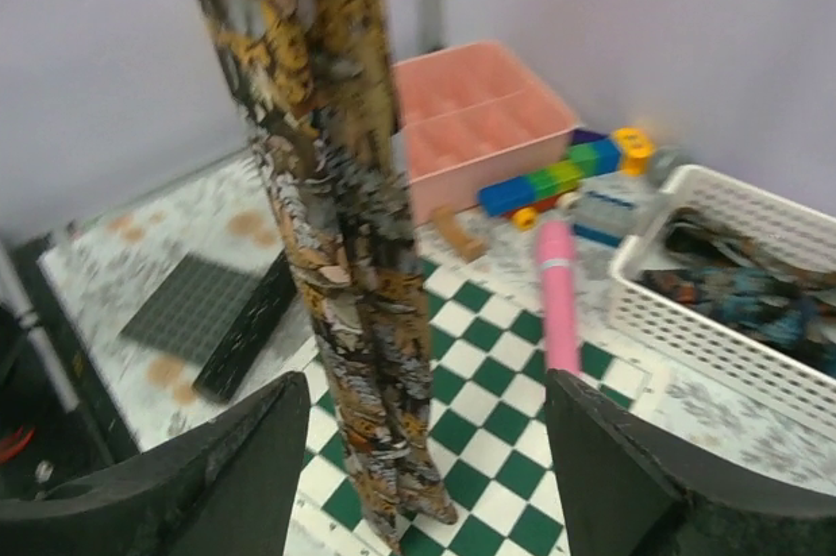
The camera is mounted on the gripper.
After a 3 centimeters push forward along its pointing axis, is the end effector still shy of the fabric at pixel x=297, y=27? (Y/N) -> Y.
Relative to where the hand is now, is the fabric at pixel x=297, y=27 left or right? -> Confirmed: left.
